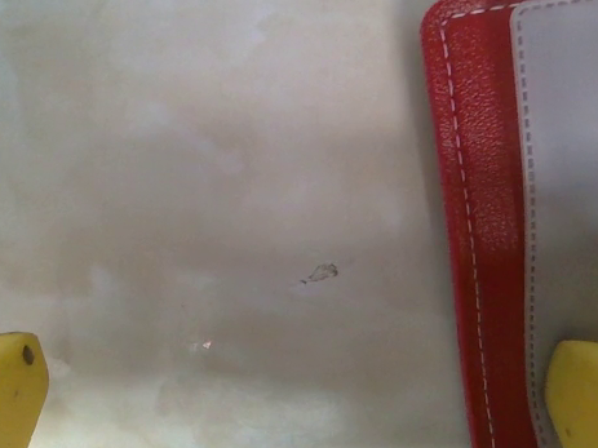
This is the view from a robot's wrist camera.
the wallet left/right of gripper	right
